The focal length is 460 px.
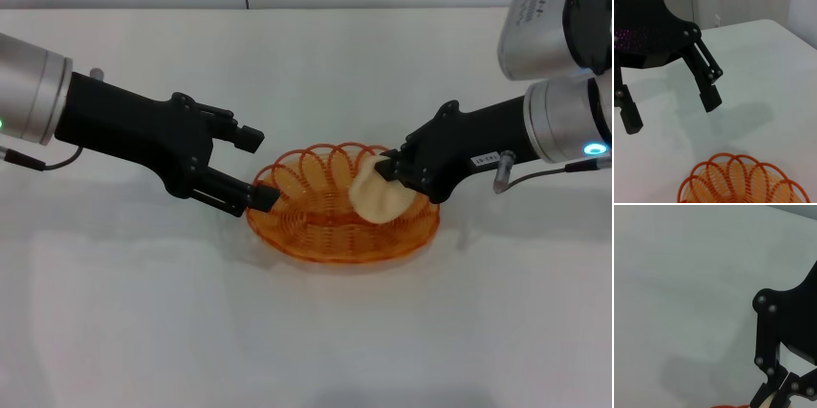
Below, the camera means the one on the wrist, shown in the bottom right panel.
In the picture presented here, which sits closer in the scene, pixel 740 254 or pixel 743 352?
pixel 743 352

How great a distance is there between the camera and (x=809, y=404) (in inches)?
17.71

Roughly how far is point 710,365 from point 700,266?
7.68 inches

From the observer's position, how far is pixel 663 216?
72.6 centimetres

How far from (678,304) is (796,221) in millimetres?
365

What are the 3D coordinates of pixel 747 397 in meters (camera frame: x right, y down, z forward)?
(0.031, 0.088, 0.442)

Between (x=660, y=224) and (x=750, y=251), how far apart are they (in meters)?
0.142

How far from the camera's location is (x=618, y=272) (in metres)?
0.573

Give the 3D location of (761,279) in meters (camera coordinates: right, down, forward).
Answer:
(0.064, -0.037, 0.628)

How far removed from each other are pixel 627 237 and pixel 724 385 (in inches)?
11.58

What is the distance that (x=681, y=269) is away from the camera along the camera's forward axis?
60.7 cm

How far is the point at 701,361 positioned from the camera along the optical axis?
470 millimetres

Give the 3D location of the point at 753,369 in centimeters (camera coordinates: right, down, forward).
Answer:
(4.0, 6.6, 47.6)

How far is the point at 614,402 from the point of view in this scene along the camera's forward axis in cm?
40.7

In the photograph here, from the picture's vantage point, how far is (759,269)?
0.650m

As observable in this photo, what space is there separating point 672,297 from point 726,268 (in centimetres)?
11.3

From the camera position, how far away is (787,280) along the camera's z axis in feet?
2.102

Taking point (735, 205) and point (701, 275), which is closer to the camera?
point (701, 275)

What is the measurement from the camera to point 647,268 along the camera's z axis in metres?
0.594

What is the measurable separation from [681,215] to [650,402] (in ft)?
1.319

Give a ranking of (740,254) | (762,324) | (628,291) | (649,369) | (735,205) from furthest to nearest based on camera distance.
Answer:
(735,205) → (740,254) → (628,291) → (649,369) → (762,324)

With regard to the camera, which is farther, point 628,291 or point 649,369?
point 628,291

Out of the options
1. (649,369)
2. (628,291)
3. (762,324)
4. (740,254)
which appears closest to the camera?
(762,324)
